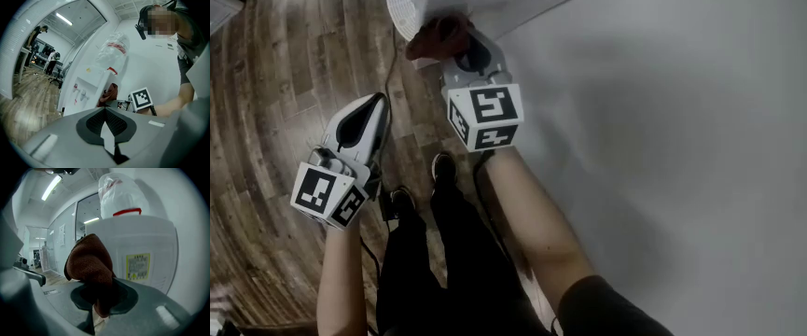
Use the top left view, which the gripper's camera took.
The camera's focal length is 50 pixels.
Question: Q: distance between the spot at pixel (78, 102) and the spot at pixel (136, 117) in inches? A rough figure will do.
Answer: 15 inches

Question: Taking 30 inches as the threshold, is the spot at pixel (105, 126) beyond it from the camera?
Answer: No

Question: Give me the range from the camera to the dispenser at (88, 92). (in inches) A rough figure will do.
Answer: 12 inches

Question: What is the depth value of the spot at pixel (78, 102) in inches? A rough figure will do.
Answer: 13 inches

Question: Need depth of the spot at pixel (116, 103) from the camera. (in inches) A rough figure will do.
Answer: 7 inches

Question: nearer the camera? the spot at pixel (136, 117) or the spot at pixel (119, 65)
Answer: The spot at pixel (136, 117)

